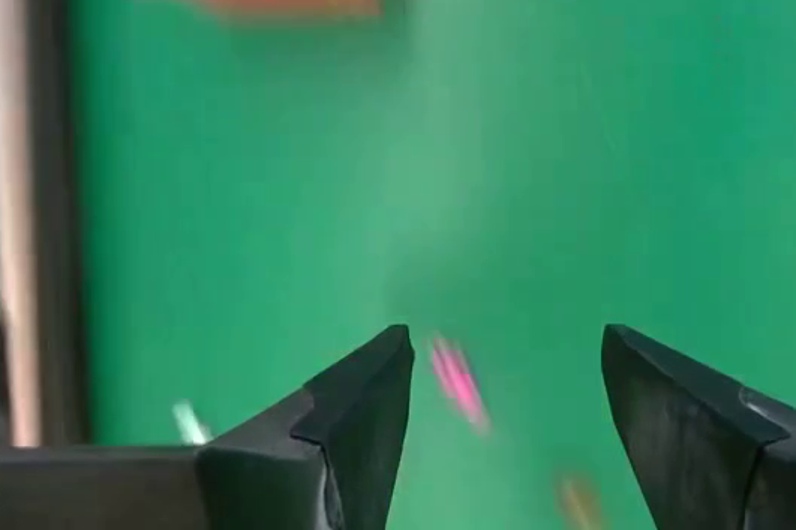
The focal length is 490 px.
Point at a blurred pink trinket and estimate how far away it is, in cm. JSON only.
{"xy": [457, 384], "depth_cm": 25.8}
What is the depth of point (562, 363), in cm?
25.5
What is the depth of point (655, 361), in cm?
8.5
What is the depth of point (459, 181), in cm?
26.1
